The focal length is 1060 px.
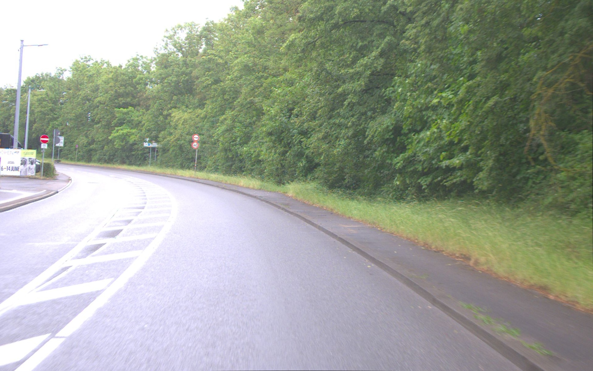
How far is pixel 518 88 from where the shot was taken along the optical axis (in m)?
26.7

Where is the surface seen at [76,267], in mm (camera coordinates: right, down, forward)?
(-3180, 1249, 15456)

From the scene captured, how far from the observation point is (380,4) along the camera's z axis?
37491mm

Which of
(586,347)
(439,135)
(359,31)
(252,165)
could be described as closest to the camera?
(586,347)

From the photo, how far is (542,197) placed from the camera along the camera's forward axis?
25.2 meters

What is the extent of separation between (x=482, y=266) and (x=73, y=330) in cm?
750

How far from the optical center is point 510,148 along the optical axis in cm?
2578

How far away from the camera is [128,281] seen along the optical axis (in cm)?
1386

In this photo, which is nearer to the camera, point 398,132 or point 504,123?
point 504,123

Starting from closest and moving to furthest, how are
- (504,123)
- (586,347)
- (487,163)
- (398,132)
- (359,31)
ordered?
(586,347)
(504,123)
(487,163)
(398,132)
(359,31)

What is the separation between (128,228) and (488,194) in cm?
1069

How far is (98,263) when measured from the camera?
53.7ft

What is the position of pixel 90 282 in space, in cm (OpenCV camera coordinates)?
(-262, 129, 1363)

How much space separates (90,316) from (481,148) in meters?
17.4

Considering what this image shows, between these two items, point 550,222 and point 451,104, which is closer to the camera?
point 550,222

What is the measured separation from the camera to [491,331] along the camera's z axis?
948 centimetres

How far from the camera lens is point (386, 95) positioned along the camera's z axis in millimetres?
37031

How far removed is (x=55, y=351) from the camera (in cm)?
874

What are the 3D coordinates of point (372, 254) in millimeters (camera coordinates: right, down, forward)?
(1322, 1217, 17851)

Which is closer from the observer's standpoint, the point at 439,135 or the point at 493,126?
the point at 493,126

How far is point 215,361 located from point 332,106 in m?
32.9

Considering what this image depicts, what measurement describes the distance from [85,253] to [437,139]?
1558 centimetres

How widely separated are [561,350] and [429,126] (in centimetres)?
2598
